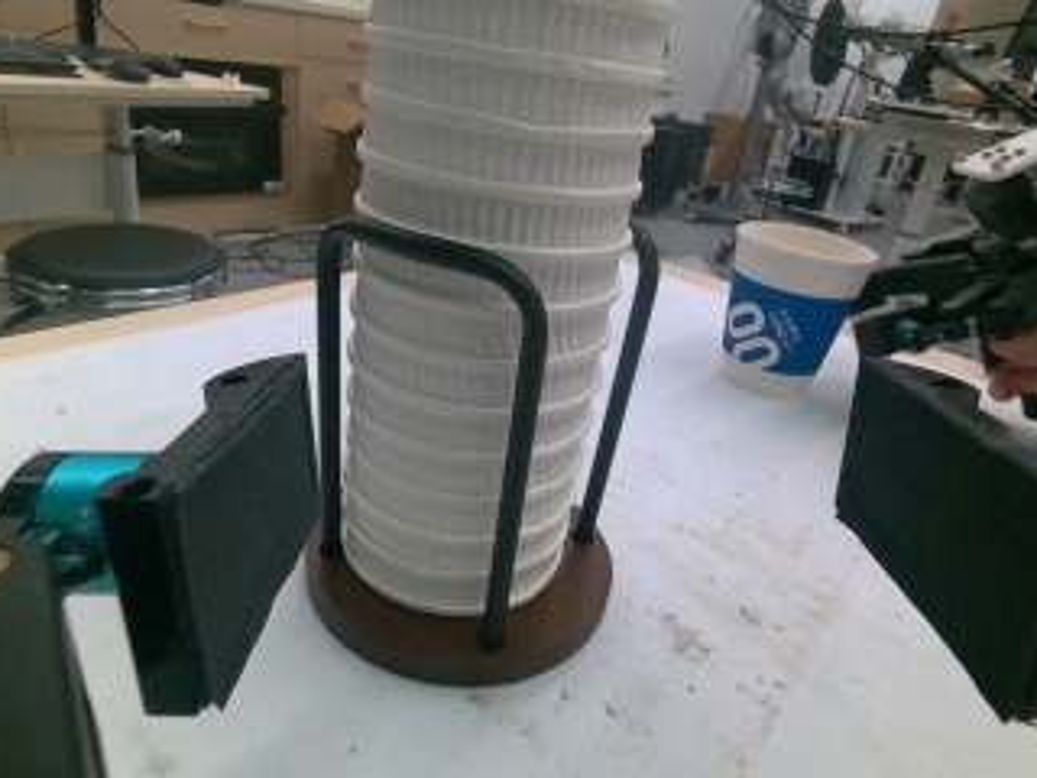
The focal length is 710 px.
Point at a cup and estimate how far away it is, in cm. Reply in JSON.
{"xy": [805, 267], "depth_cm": 39.2}
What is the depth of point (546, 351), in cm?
17.0
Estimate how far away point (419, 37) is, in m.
0.155
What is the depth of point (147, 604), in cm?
6.7
